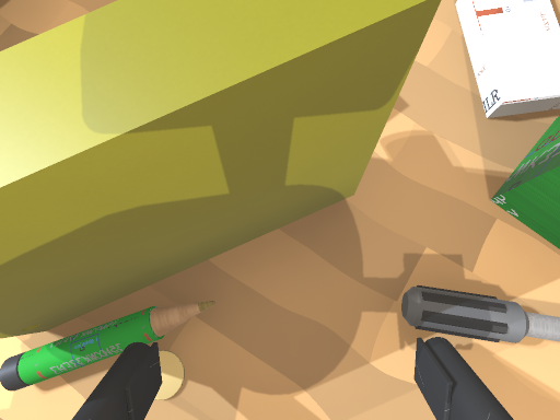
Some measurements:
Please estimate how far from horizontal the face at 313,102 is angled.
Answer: 90 degrees
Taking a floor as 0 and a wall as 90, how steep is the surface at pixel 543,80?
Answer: 0 degrees
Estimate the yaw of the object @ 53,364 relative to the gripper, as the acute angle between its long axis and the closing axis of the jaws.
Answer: 18 degrees
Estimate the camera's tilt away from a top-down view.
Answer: 14 degrees
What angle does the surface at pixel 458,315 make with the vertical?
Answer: 83 degrees
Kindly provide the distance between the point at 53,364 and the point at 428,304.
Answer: 0.165 m
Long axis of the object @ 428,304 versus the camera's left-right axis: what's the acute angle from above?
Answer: 9 degrees
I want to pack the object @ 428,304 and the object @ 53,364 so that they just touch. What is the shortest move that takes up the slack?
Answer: 0.085 m
